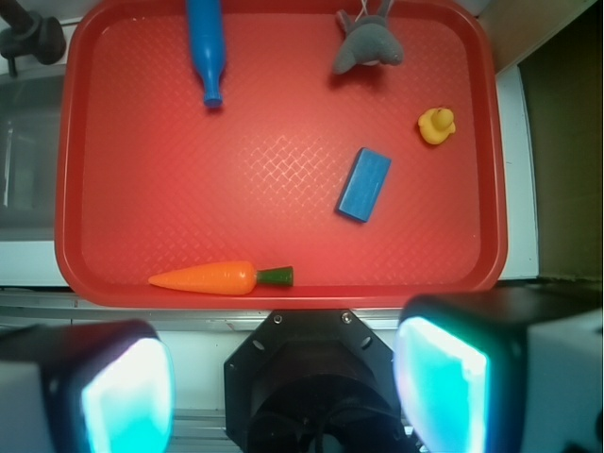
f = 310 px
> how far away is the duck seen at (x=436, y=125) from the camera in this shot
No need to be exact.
I'd estimate 28 centimeters.
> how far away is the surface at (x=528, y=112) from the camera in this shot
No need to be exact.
I'd estimate 31 centimeters.
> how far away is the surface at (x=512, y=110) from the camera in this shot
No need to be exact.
I'd estimate 31 centimeters.
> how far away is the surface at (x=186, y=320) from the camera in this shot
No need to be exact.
I'd estimate 29 centimeters.
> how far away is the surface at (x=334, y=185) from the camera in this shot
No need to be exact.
I'd estimate 29 centimeters.
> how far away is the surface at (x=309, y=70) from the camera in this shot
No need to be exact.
I'd estimate 30 centimeters.
